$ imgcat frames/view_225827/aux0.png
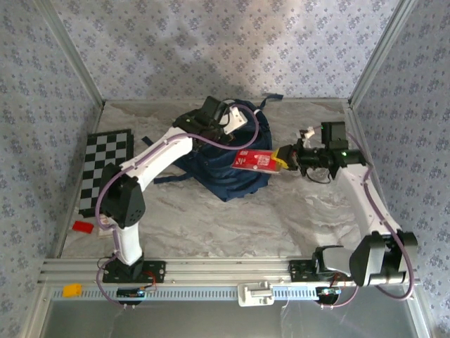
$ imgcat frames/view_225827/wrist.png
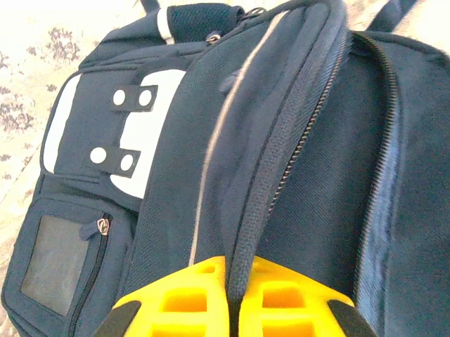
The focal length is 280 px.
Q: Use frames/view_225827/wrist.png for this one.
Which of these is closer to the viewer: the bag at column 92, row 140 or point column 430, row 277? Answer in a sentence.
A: Point column 430, row 277 is closer to the camera.
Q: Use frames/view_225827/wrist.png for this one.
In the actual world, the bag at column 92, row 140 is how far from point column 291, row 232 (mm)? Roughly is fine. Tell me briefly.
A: About 214 millimeters, straight-line.
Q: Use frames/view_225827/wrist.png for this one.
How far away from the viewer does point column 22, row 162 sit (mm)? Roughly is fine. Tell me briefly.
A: Roughly 390 millimeters from the viewpoint.
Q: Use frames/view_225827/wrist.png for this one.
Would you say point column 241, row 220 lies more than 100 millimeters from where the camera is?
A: No
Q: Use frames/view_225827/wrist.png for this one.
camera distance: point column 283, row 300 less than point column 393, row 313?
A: Yes
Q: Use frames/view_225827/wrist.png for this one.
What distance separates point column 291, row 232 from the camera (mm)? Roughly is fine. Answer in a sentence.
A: It's about 125 millimeters away.
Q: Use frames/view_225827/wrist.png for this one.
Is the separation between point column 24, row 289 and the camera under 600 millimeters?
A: Yes
